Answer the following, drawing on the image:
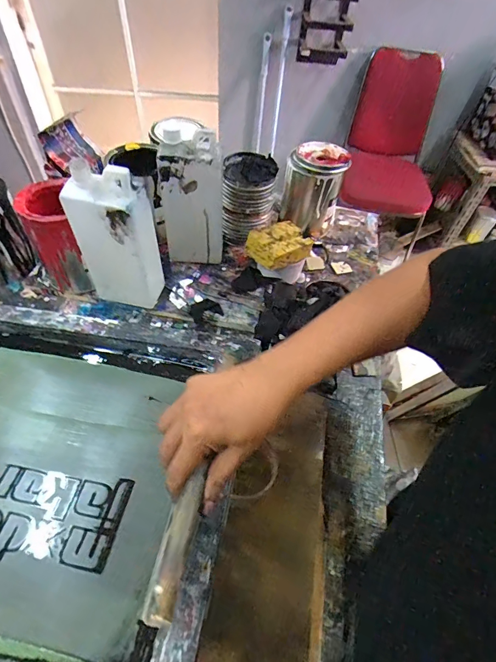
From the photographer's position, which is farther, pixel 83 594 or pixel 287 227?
pixel 287 227

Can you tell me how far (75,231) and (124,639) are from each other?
0.463 meters

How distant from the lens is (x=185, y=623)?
0.312 metres

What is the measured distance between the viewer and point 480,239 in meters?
1.974

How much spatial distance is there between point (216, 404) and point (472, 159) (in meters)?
1.844

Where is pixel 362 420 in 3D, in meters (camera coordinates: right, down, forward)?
(0.163, 0.127, 0.523)

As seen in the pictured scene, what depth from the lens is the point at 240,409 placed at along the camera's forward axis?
1.074ft

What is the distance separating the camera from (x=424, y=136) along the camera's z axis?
1950 millimetres

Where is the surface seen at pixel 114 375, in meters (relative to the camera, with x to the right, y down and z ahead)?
(-0.183, 0.061, 0.506)

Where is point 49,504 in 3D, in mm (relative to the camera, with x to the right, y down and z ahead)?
(-215, 188, 401)

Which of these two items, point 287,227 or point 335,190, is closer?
point 287,227

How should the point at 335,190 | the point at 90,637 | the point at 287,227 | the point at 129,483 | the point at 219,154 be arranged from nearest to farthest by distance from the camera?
the point at 90,637 → the point at 129,483 → the point at 219,154 → the point at 287,227 → the point at 335,190

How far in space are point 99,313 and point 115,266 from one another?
111 millimetres

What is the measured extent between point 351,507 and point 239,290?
14.69 inches

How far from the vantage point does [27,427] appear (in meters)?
0.461

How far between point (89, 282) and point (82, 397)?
0.680 feet

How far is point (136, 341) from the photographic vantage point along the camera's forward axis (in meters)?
0.507

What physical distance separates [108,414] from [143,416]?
46mm

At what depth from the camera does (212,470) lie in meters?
0.336

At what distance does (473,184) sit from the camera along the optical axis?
66.70 inches

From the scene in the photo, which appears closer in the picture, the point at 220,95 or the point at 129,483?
the point at 129,483

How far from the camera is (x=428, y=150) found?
2.100 m

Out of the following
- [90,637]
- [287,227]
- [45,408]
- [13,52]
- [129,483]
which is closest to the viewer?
[90,637]
